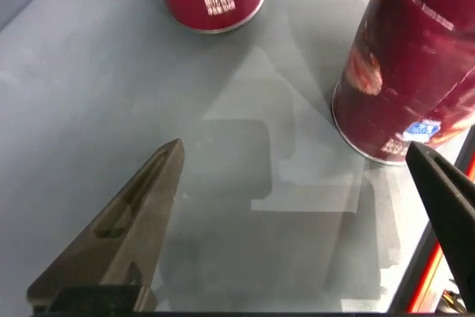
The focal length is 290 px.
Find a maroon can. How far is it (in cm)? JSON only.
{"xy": [207, 16], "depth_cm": 16.8}
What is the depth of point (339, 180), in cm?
15.8
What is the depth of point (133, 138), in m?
0.173
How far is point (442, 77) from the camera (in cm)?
8.9
